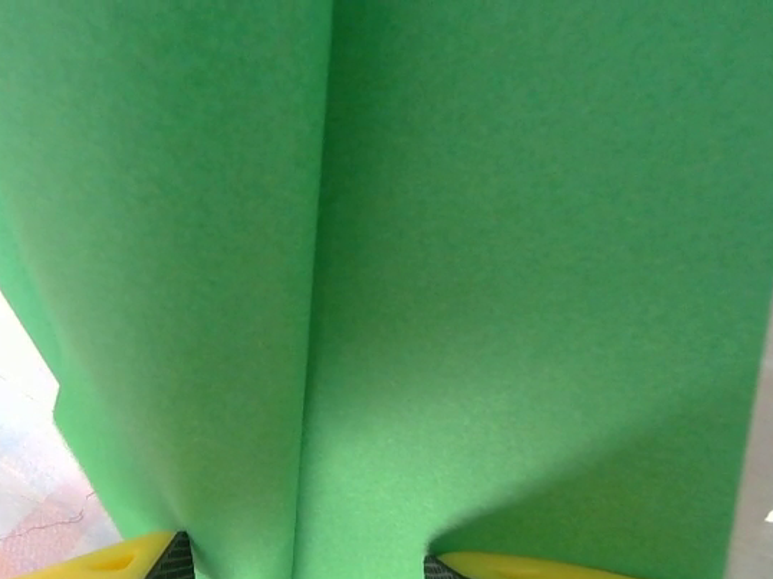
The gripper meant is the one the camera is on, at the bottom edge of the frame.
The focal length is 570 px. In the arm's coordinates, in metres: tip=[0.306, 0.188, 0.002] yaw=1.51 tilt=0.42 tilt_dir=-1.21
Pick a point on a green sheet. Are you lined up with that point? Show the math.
Green sheet: at (503, 359)
Going straight down, the gripper lands at: (324, 556)
Error right in the image ≈ 0.021 m
Error up in the image ≈ 0.045 m
Image right, in the arm's axes = (cos(yaw), sin(yaw)) = (cos(1.51), sin(1.51)) = (0.061, 0.998)
Image up, in the arm's axes = (-sin(yaw), cos(yaw)) = (-0.998, 0.061)
Move = error right × image right + error up × image up = 0.021 × (0.061, 0.998) + 0.045 × (-0.998, 0.061) = (-0.044, 0.024) m
New position = tip + move = (0.306, 0.188) + (-0.044, 0.024) = (0.262, 0.212) m
Length of the move = √((-0.044)² + 0.024²) = 0.050 m
Lined up (within 0.02 m)? 0.050 ≥ 0.02, so no
